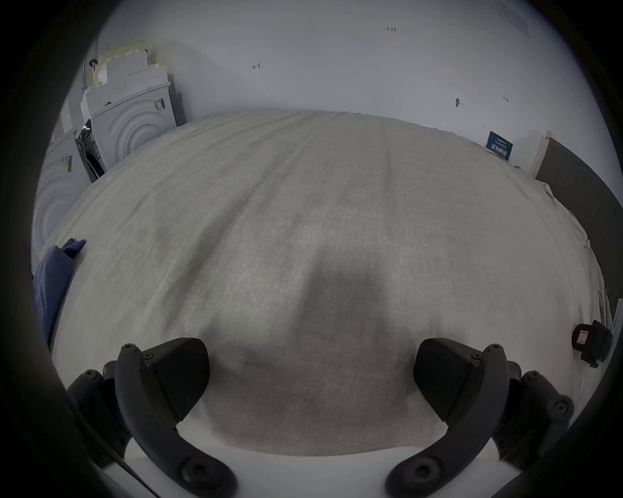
Seen from the camera, which is farther off, the spot at pixel (393, 247) or the spot at pixel (335, 317)? Answer in a sentence.
Checking the spot at pixel (393, 247) against the spot at pixel (335, 317), the farther from the camera turns out to be the spot at pixel (393, 247).
If you stretched a string from the spot at pixel (347, 94) straight to the spot at pixel (175, 232), how long would it be? Give it in centimetres. Answer in a sentence.
The distance from the spot at pixel (347, 94) to the spot at pixel (175, 232) is 90.5 cm.
Work out whether the spot at pixel (317, 407) or the spot at pixel (347, 94) is the more distant one. Answer in a sentence.
Comparing the spot at pixel (347, 94) and the spot at pixel (317, 407), the more distant object is the spot at pixel (347, 94).
How far away from the viewer does the spot at pixel (175, 232) sit? Give it in centimetres. Answer in a sentence.
Measured from the camera, the spot at pixel (175, 232) is 13.1 cm away.
does the camera sit more than 30 cm from the spot at pixel (423, 240)
No.
Can you measure the spot at pixel (317, 407) to the spot at pixel (423, 240)? Give it in centimetres. Answer in a sentence.
The estimated distance from the spot at pixel (423, 240) to the spot at pixel (317, 407) is 12.9 cm.
Depth of the spot at pixel (433, 317) from the viewer? Give it in centimetres. Answer in a sentence.
In camera coordinates, the spot at pixel (433, 317) has a depth of 8.7 cm.
